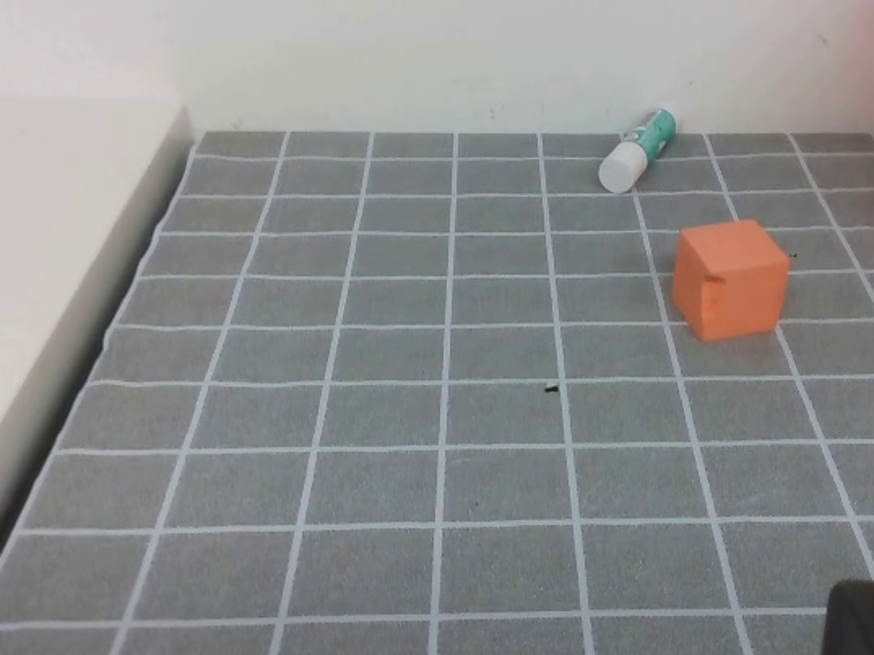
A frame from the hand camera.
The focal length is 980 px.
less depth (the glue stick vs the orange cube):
The orange cube.
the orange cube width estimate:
1.9 inches.
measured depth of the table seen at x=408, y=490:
14.2 inches.
